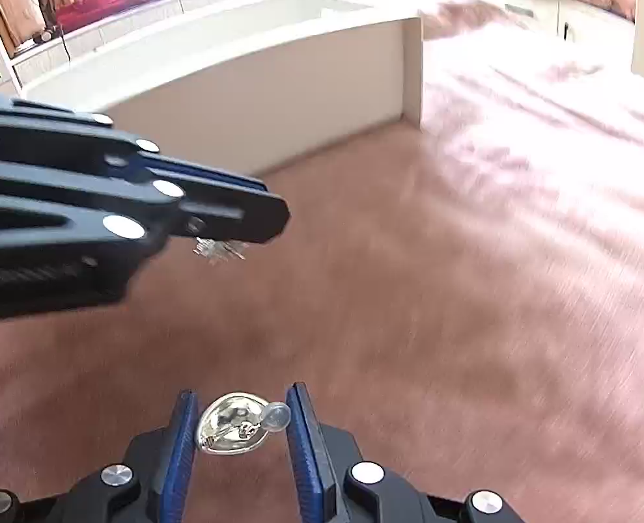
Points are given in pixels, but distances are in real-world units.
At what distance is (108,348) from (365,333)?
14.4 centimetres

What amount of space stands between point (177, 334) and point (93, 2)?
5.619 ft

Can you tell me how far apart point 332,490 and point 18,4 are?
184.5 cm

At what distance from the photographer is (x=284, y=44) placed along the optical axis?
0.232 meters

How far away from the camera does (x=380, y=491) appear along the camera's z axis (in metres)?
0.070

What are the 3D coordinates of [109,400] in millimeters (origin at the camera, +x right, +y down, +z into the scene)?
(-110, 73, 180)

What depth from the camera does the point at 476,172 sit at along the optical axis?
0.294 m

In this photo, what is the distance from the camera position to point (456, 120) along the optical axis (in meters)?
0.353

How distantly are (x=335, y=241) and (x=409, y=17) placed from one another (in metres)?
0.190

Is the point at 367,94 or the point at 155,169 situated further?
the point at 367,94

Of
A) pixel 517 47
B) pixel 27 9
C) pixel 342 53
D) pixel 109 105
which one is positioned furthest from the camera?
pixel 27 9

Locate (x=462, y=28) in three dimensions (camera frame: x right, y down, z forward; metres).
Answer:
(0.254, -0.392, 0.565)

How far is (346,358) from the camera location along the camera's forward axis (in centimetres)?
19.5

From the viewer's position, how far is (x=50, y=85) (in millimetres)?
277

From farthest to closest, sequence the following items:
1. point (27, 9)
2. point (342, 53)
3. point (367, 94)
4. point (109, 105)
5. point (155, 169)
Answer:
1. point (27, 9)
2. point (367, 94)
3. point (342, 53)
4. point (109, 105)
5. point (155, 169)

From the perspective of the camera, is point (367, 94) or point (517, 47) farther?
point (517, 47)

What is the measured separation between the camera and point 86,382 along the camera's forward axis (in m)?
0.186

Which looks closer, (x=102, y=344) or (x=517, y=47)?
(x=102, y=344)

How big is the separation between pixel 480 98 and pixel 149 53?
33.7cm

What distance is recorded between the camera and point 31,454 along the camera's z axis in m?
0.155

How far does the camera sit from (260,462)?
16.5cm

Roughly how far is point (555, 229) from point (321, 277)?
0.556 ft

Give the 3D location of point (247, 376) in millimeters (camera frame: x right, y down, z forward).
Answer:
(-36, 57, 191)
